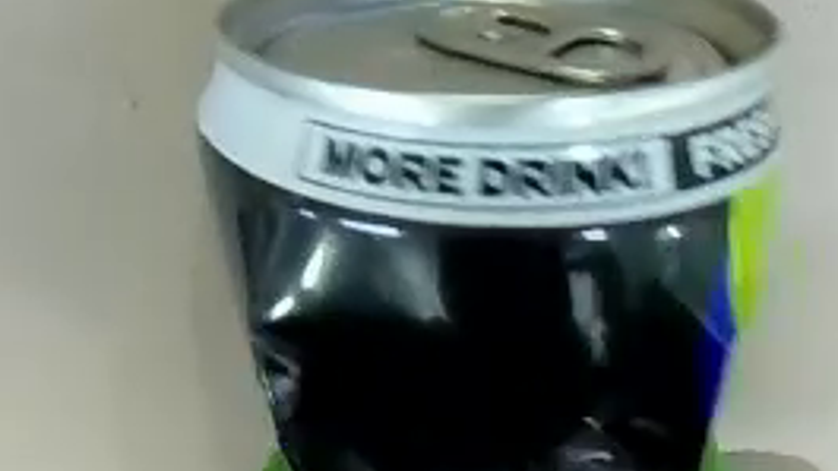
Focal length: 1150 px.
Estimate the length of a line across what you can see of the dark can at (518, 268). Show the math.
True size ≈ 5.0 cm
Edges: (251, 331), (765, 210)
Size in pixels = √((765 - 251)² + (331 - 210)²) = 528 px
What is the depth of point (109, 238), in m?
0.15
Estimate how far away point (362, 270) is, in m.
0.10
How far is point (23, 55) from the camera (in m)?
0.15
